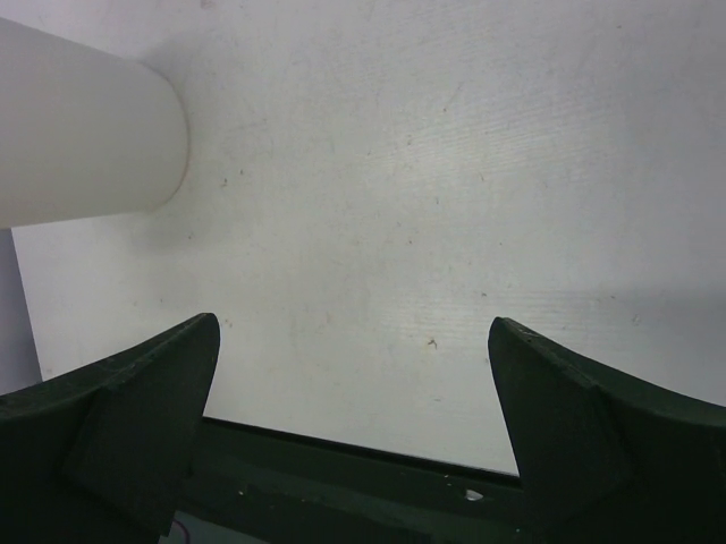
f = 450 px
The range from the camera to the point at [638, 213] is 28.5 cm.
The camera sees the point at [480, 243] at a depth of 33.8 cm.
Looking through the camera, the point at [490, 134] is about 32.1 cm away.
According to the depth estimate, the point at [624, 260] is 29.3 cm from the camera.
